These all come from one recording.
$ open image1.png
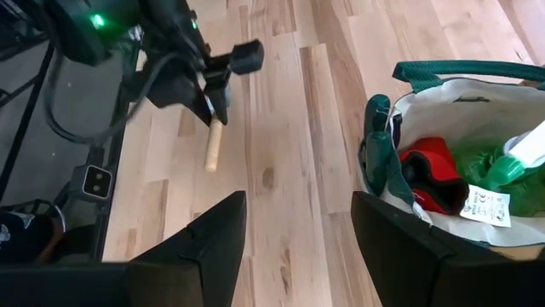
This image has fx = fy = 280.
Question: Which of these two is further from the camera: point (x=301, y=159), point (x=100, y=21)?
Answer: Point (x=301, y=159).

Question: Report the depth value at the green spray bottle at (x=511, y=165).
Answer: 0.175 m.

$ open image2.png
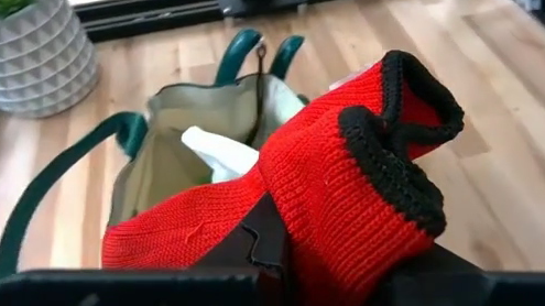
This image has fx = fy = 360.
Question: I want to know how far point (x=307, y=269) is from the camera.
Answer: 0.075 m.

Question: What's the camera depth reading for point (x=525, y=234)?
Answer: 0.316 m.

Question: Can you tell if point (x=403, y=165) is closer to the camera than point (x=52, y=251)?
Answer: Yes.

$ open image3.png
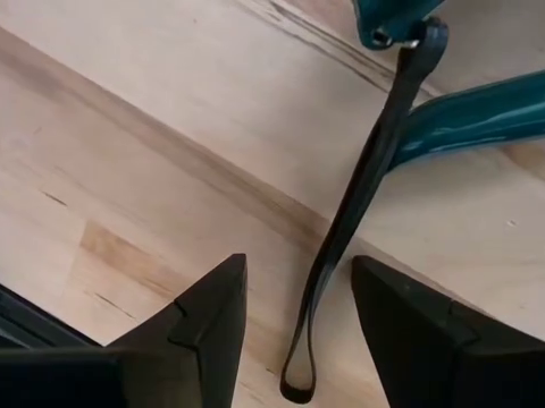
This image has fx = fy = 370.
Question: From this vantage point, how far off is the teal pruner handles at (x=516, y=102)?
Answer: 0.077 m.

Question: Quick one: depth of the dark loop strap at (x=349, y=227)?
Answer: 0.093 m.

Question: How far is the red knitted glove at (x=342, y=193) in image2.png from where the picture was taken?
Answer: 0.070 m.

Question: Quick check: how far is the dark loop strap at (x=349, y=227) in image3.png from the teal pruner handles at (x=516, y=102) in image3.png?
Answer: 0.045 m.

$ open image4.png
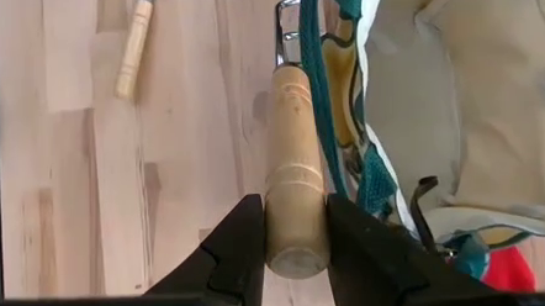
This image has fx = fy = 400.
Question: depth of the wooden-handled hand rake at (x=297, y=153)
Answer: 0.116 m.

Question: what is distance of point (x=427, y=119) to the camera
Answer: 0.351 m.

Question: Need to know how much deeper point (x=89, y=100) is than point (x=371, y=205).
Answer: 0.158 m.

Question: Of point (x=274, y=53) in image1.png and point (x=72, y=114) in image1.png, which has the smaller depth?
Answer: Point (x=274, y=53) in image1.png.

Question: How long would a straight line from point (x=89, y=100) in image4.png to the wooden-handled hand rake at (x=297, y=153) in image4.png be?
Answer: 0.312 m.

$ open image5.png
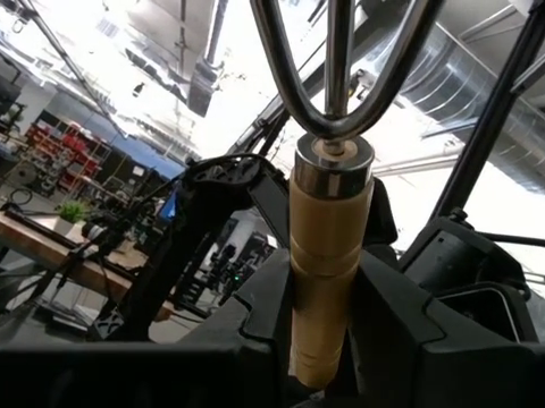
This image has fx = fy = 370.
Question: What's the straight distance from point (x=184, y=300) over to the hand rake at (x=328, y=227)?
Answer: 1.864 m.

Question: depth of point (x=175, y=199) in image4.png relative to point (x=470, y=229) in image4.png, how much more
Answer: 0.145 m.

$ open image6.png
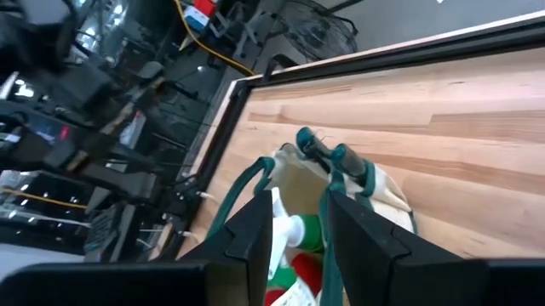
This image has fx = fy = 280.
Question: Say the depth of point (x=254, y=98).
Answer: 0.724 m.

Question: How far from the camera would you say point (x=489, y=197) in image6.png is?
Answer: 0.243 m.

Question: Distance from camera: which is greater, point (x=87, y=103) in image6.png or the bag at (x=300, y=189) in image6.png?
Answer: Point (x=87, y=103) in image6.png.

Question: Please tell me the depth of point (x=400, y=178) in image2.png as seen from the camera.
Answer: 0.068 m.

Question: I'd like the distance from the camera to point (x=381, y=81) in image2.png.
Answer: 0.089 m.

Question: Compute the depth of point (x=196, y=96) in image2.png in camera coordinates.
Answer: 0.244 m.

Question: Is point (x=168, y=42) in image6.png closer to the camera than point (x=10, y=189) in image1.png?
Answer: No.

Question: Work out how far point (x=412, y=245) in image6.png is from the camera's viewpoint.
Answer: 0.063 m.

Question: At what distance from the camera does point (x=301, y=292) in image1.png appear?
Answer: 0.324 m.

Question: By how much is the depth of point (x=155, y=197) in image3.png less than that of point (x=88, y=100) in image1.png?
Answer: 1.729 m.

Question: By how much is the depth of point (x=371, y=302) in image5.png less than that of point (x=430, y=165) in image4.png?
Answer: 0.272 m.

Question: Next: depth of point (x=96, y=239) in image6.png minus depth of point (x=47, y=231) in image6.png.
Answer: -1.729 m.

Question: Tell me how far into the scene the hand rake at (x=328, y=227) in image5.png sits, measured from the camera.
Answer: 0.077 m.

